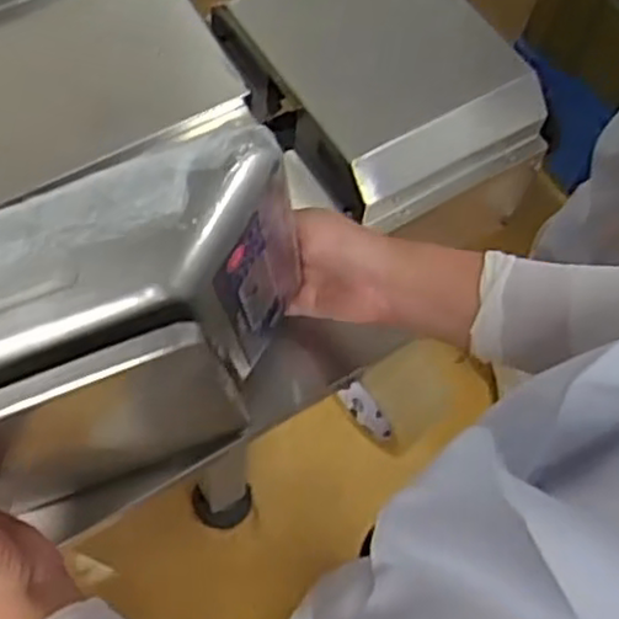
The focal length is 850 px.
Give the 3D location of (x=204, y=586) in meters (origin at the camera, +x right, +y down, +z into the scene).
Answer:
(-0.171, 0.442, 1.401)

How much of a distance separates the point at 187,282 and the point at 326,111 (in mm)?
346

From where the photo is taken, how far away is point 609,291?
0.542 metres

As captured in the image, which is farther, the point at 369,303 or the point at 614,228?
the point at 614,228

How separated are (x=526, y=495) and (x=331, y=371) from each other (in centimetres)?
40.0

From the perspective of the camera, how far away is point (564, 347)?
1.806 ft

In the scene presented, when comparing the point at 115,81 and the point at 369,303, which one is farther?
the point at 115,81

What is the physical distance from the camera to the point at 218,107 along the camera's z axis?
78.4 cm

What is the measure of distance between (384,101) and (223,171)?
0.345 m

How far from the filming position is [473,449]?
0.397 m

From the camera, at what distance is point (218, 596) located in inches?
55.34

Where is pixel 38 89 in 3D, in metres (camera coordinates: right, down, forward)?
(-0.255, -0.208, 0.766)

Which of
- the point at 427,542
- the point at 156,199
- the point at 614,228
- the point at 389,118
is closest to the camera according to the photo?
the point at 427,542

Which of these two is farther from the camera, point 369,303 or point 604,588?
point 369,303

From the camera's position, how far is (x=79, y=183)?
1.406 feet

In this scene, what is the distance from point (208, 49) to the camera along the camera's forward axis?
812 millimetres

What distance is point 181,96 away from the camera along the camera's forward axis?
787 mm

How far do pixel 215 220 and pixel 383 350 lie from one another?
28.9 centimetres

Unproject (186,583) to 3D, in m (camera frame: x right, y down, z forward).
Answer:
(-0.200, 0.437, 1.395)

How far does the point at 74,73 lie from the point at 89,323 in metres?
0.433

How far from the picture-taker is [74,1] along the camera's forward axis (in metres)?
0.799

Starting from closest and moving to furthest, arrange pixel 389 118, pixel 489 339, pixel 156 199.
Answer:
pixel 156 199 < pixel 489 339 < pixel 389 118

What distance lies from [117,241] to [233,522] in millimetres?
1065
